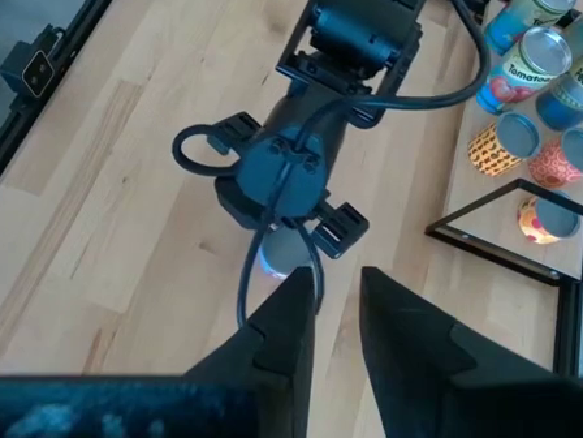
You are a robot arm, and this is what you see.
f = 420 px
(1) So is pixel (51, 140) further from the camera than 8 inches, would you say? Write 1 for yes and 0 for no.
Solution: 1
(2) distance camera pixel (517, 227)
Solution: About 21.5 inches
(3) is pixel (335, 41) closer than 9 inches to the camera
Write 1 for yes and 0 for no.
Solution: 0
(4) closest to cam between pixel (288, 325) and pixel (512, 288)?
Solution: Pixel (288, 325)
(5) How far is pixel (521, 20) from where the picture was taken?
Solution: About 22.4 inches
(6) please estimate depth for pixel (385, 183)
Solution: About 22.7 inches
